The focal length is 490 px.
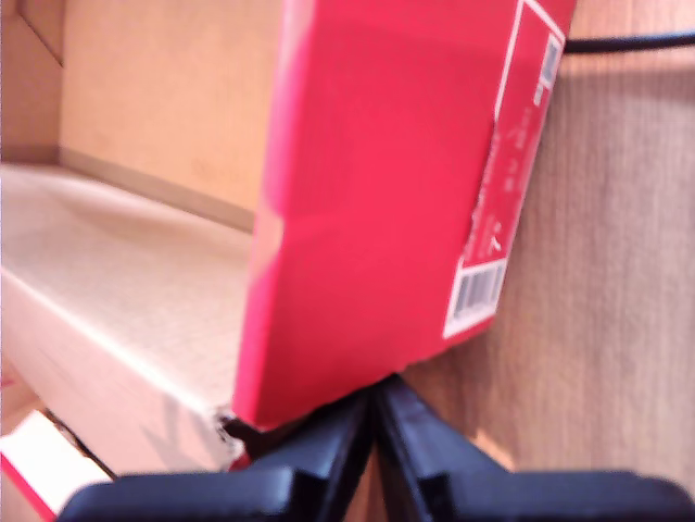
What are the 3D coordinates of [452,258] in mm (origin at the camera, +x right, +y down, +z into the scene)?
(23, -3, 120)

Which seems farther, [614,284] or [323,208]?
[614,284]

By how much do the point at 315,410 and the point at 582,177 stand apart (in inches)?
4.26

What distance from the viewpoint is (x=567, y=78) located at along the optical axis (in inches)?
5.99

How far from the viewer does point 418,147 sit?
95mm

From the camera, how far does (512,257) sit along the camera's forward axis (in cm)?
16.7

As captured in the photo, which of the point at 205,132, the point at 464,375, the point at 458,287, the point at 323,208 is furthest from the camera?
the point at 205,132

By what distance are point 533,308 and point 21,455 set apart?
0.340 meters

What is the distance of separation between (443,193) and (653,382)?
0.092m

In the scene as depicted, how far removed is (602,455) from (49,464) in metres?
0.322

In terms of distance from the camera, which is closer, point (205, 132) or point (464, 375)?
point (464, 375)

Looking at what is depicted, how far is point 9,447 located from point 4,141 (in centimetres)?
20.3

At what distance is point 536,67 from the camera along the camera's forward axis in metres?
0.125

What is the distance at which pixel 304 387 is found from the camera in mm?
92

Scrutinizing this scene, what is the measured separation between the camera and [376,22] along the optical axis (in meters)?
0.077

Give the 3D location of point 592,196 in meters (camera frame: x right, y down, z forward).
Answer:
(0.071, -0.023, 0.151)

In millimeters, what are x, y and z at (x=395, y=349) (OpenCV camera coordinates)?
(8, 18, 113)

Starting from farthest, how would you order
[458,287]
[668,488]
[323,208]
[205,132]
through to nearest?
[205,132] → [458,287] → [323,208] → [668,488]

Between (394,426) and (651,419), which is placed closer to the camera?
(394,426)

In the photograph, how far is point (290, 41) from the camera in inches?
2.75

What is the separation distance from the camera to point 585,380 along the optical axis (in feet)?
0.511

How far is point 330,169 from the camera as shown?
0.080 metres

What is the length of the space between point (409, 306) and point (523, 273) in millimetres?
69
